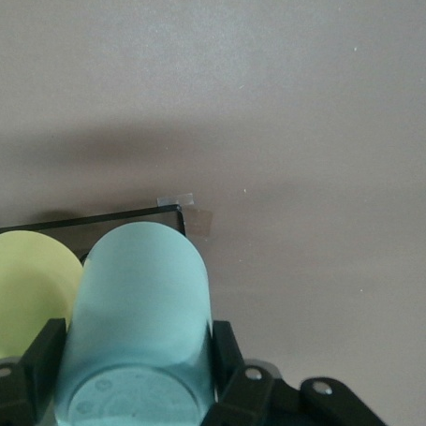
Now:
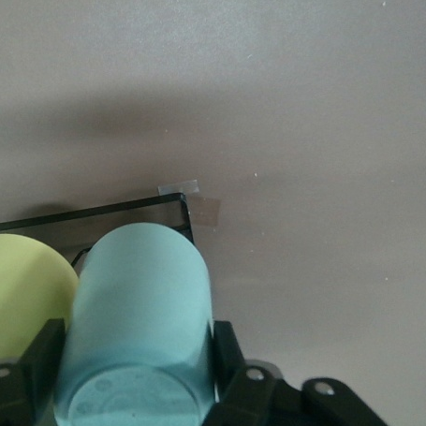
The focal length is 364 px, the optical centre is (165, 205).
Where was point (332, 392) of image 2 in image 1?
on the gripper
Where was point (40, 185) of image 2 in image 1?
[50, 193]
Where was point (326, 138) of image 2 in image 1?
[307, 160]
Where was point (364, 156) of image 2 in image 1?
[340, 178]
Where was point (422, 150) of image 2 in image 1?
[390, 174]
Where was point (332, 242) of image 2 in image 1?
[313, 255]
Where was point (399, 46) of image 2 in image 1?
[369, 84]
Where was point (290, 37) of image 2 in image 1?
[277, 72]
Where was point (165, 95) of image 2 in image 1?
[167, 117]
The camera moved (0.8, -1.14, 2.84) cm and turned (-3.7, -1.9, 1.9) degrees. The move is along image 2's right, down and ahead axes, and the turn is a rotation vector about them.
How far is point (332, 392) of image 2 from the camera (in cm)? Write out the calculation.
In image 1: it moves with the camera, so can't triangulate
Depth by eye ≈ 10.1 cm
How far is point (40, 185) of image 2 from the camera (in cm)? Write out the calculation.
In image 1: (50, 193)
Lens distortion: small
With the camera's turn undone = (50, 193) rotated by (3.7, 1.9, -1.9) degrees = (62, 173)
Shift in x = 62 - 40 = 22 px
Pixels from centre = 62 - 165 = -103 px
Depth = (focal length · move right - pixels from centre · move ahead) / shift = (364 · 0.8 - (-103) · 2.84) / 22 = (291.2 - (-292.52)) / 22 = 583.72 / 22 = 26.5 cm
